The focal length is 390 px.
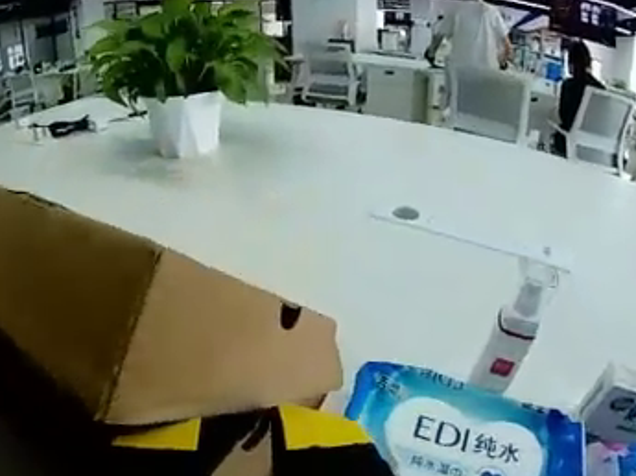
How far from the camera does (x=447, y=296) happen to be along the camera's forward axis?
1.276 feet

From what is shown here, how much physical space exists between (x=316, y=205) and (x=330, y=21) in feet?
18.772

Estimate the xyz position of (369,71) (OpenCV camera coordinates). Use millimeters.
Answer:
(483, -1402, 3087)

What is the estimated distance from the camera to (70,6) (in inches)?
199.82

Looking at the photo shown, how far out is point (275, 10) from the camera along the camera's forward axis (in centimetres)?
564.6

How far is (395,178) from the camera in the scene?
666 millimetres

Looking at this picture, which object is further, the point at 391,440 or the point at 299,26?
the point at 299,26

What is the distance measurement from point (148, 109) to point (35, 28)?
6.969 m

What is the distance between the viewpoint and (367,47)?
5.554 metres

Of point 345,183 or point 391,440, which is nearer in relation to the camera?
point 391,440

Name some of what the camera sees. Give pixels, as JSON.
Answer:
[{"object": "box", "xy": [111, 355]}]

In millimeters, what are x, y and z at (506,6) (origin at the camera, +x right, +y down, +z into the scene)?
(3357, -3758, 5132)

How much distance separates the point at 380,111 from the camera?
126.21 inches

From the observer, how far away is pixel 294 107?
114.2cm

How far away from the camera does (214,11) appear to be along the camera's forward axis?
2.068 feet

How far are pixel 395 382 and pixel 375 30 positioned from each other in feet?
21.160

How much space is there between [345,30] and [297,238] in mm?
5724

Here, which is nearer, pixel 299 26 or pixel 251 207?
pixel 251 207
